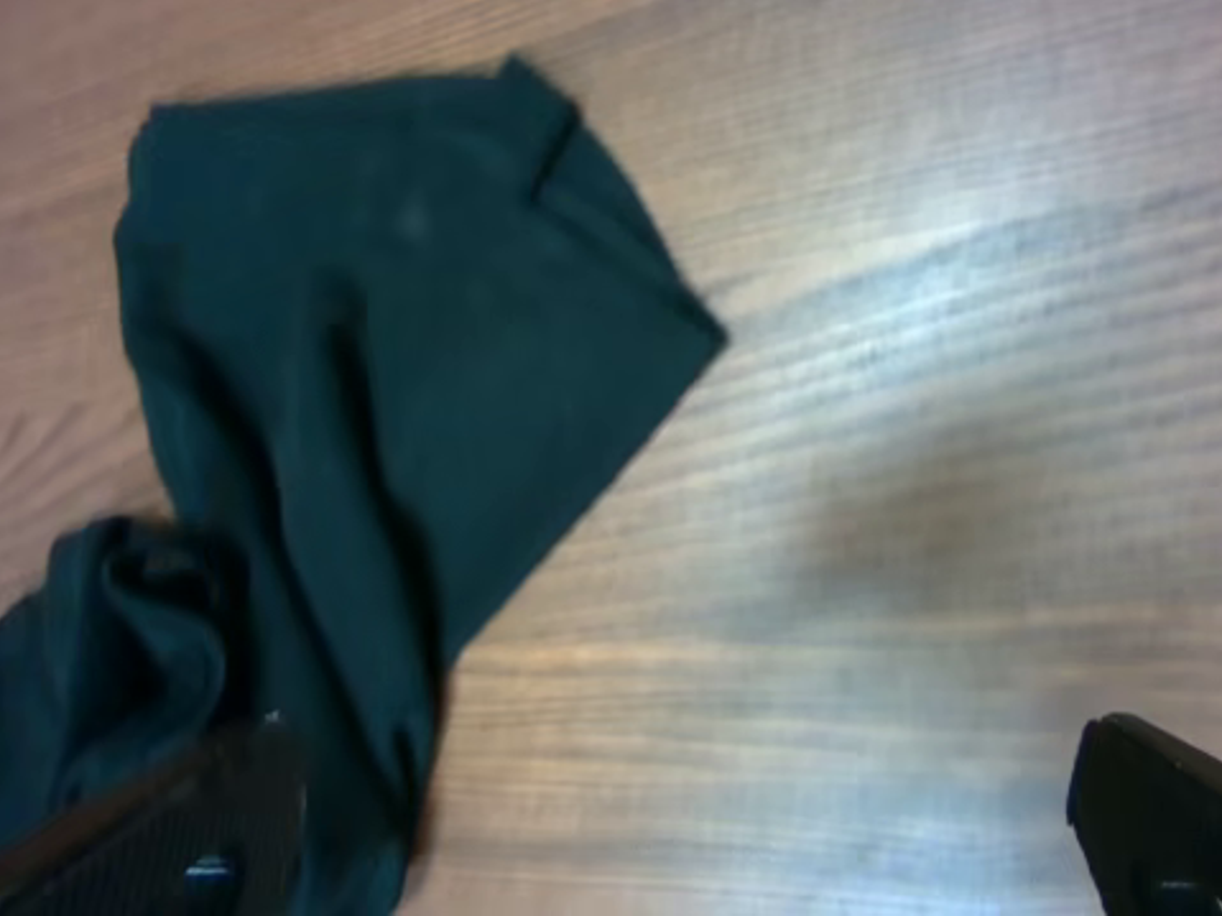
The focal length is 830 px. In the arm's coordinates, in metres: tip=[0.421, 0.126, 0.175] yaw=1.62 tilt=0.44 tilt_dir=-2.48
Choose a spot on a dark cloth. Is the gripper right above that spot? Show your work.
Dark cloth: pixel (419, 330)
Where the gripper would land: (836, 524)
Offset right in the image: about -0.147 m
Offset up in the image: about 0.064 m
Image right, in the arm's axes = (cos(yaw), sin(yaw)) = (cos(1.62), sin(1.62)) = (-0.049, 0.999)
Image up, in the arm's axes = (-sin(yaw), cos(yaw)) = (-0.999, -0.049)
Move = offset right * image right + offset up * image up = -0.147 * (-0.049, 0.999) + 0.064 * (-0.999, -0.049) = (-0.057, -0.150) m
Target = tip + move = (0.421, 0.126) + (-0.057, -0.150) = (0.364, -0.024) m
Distance to move = sqrt((-0.057)^2 + (-0.150)^2) = 0.160 m
Lined up (within 0.02 m)? 0.160 >= 0.02, so no
